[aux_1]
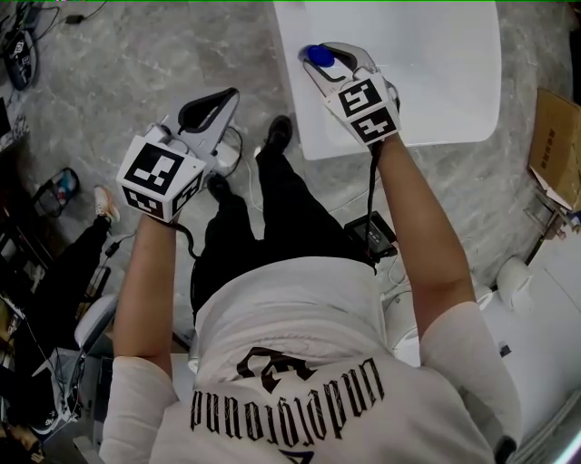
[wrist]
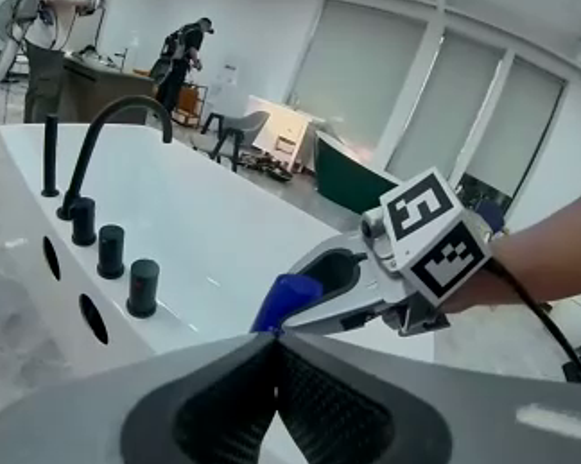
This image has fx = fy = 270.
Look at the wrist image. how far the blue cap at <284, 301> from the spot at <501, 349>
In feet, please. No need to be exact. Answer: 8
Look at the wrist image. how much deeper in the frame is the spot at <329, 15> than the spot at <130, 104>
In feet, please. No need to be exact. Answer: 9
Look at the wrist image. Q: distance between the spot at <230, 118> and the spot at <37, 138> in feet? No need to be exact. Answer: 5
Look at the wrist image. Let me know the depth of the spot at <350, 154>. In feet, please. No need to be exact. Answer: 11
